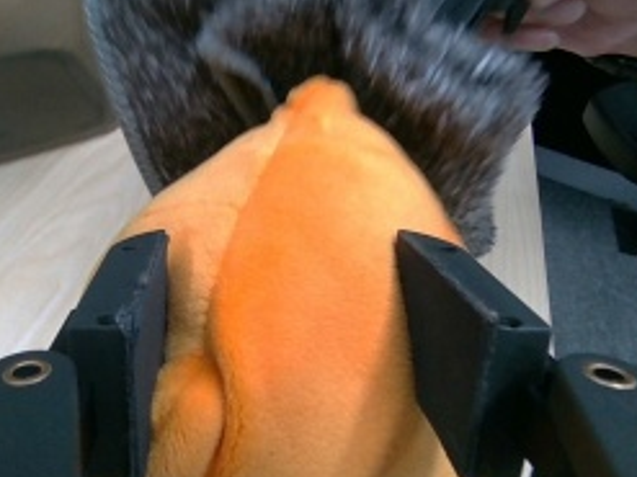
[request] Distance of the surface at (235,246) from the lens?
[reply] Approx. 9.6cm.
[request] dist the surface at (305,158) to the surface at (202,24)?
[reply] Approx. 4.9cm.
[request] I'm trying to figure out if the surface at (305,158) or the surface at (385,437) is closer to the camera. Which?
[reply] The surface at (385,437).
[request] what depth is the surface at (202,24) at
[reply] Approx. 14.4cm.
[request] Tell me how far into the scene the surface at (94,400) sits, measured from the camera.
[reply] Approx. 7.0cm.
[request] i need the depth for the surface at (282,68)
[reply] Approx. 14.7cm.
